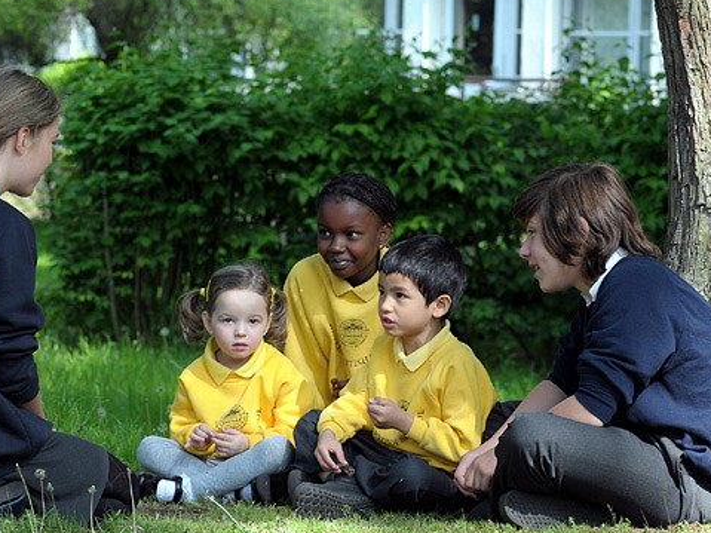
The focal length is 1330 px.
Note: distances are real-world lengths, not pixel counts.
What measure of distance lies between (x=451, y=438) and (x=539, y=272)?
71 cm

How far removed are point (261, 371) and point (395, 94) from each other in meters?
3.17

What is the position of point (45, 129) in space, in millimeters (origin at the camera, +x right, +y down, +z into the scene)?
(-1049, -462, 4461)

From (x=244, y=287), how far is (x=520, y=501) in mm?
1453

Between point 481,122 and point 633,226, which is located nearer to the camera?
point 633,226

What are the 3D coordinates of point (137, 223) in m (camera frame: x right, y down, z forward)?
(-1.44, -0.28, 8.73)

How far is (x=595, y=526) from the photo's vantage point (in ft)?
14.9

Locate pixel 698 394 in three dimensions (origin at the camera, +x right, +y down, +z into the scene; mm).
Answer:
(1132, 422, 4406)

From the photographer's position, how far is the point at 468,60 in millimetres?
8996

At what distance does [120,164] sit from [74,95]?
1.75ft

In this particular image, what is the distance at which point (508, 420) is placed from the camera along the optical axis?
4.90 m

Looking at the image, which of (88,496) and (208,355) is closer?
(88,496)

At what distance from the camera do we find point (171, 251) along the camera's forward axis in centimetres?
864

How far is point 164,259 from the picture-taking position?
8638 millimetres

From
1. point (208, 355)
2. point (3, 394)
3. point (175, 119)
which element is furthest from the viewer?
point (175, 119)

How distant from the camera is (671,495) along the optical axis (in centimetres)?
442

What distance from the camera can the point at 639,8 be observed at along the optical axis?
810 inches

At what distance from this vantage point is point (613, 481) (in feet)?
14.4

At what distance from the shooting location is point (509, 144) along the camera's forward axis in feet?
27.7

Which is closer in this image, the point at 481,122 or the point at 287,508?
the point at 287,508

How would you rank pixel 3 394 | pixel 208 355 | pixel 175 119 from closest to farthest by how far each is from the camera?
pixel 3 394
pixel 208 355
pixel 175 119

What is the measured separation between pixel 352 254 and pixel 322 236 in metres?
0.15

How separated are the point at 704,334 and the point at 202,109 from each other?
4544mm
